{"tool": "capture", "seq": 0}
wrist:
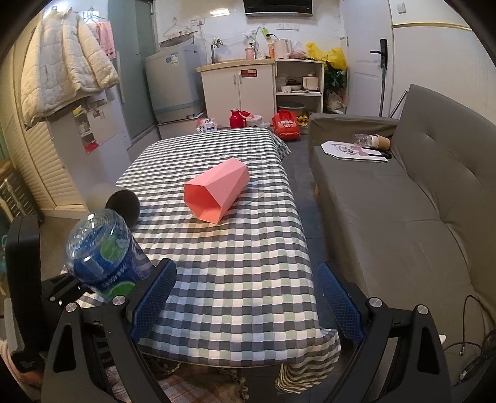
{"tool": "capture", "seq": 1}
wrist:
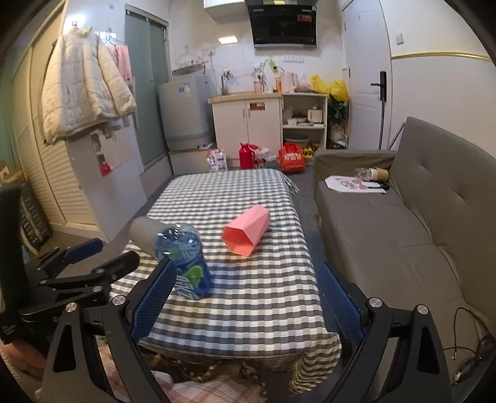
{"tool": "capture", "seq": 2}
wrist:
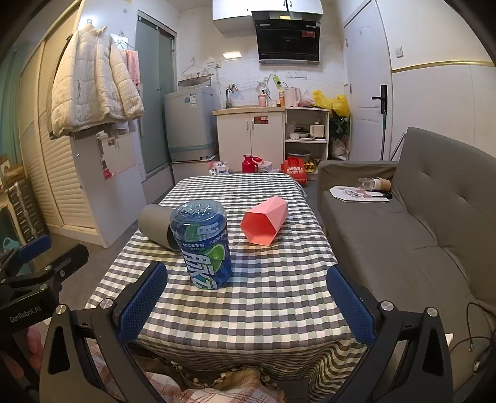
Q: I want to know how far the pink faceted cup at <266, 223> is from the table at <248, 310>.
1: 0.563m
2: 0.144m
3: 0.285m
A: 2: 0.144m
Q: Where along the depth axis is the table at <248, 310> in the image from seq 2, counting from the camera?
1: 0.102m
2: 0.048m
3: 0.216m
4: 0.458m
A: 3: 0.216m
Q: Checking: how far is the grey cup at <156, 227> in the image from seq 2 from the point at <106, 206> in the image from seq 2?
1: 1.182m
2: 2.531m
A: 1: 1.182m
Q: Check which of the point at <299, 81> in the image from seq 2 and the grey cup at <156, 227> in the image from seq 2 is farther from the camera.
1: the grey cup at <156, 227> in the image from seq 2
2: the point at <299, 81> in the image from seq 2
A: 2: the point at <299, 81> in the image from seq 2
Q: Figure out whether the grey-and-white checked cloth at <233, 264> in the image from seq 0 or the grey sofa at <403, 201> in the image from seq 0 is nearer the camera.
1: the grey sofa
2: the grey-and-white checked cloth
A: 2: the grey-and-white checked cloth
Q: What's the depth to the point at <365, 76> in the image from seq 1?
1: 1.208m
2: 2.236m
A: 1: 1.208m
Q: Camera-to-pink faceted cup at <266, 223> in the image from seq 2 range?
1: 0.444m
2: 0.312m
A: 2: 0.312m
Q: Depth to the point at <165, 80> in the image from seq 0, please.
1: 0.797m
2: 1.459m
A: 2: 1.459m
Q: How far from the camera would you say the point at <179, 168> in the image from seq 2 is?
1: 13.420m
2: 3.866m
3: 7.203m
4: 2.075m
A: 4: 2.075m
